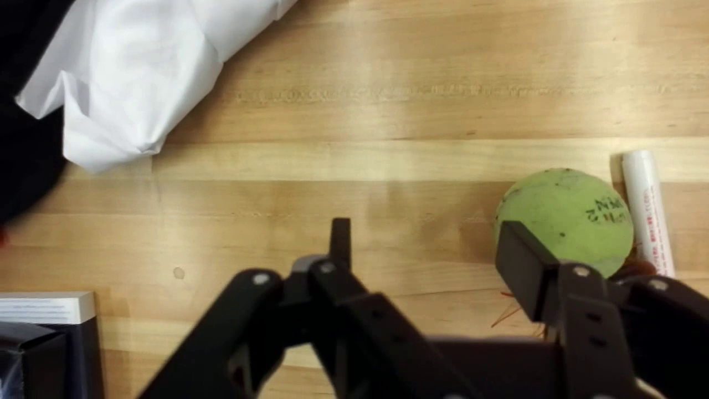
- For pixel <526, 114> and pixel <201, 351>, which is farther from the camera?
- pixel <526, 114>
- Is pixel <49, 267> out past 20 centimeters from the camera? (yes/no)
- yes
- Camera distance of pixel <584, 156>? Use centimetres. A rough figure will do.
- 24 centimeters
